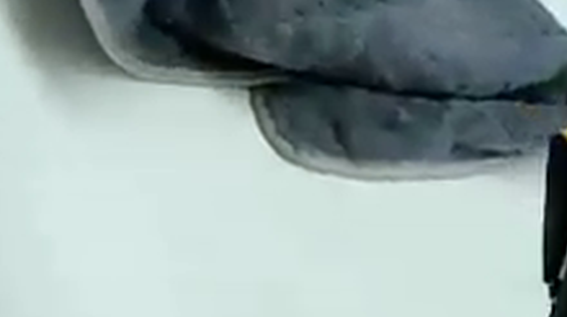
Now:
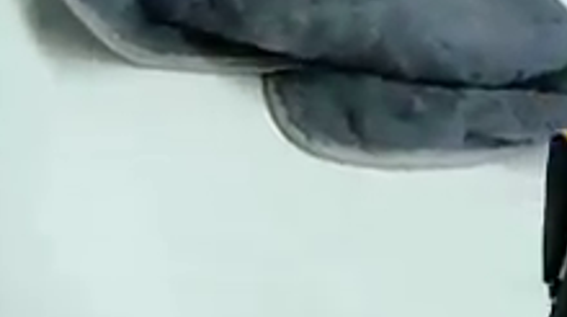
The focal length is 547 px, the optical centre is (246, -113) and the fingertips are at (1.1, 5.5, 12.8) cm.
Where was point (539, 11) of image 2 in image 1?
[527, 22]
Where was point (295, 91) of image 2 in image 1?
[282, 104]
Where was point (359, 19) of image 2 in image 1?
[344, 30]
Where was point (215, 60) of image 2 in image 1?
[204, 72]
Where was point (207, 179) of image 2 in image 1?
[197, 188]
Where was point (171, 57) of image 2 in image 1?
[162, 69]
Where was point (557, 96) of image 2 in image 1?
[545, 107]
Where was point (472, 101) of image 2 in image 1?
[458, 113]
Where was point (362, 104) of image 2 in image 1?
[348, 116]
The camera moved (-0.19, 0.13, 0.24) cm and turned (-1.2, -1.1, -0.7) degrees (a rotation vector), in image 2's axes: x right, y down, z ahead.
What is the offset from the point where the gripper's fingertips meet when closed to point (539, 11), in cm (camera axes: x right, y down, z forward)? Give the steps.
Same point in image 1: (527, 22)
Lens distortion: too large to triangulate
Depth ~ 26.4 cm
Right of the camera ~ 16.1 cm
Down from the camera ~ 6.8 cm
From the fingertips = (right, down, depth) - fingertips = (16.1, 6.8, 26.4) - (1.1, 5.5, 12.8) = (15.0, 1.3, 13.6) cm
Would the fingertips close on that exact spot? no
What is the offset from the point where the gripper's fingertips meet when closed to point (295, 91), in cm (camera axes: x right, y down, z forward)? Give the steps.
Same point in image 1: (282, 104)
Lens distortion: too large to triangulate
Depth ~ 23.1 cm
Right of the camera ~ 2.2 cm
Down from the camera ~ 9.1 cm
From the fingertips = (right, down, depth) - fingertips = (2.2, 9.1, 23.1) - (1.1, 5.5, 12.8) = (1.1, 3.6, 10.3) cm
Would the fingertips close on that exact spot? no
